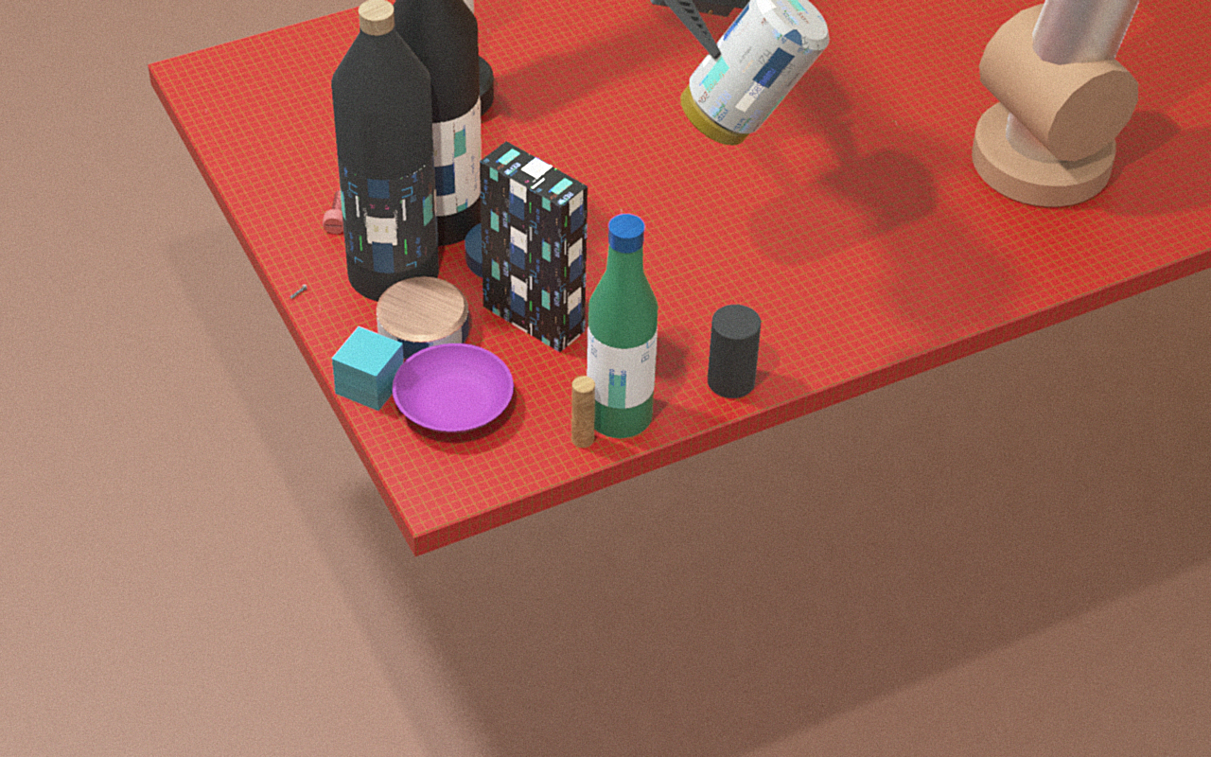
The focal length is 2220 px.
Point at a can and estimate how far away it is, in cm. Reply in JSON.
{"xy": [423, 314], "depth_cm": 204.7}
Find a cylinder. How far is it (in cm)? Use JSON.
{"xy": [733, 350], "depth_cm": 198.3}
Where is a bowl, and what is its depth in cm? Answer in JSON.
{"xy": [452, 387], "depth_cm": 202.6}
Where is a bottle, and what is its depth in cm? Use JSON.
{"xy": [385, 157], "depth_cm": 197.4}
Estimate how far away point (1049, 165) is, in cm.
221.1
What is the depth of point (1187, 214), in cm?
221.7
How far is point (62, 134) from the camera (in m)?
3.501
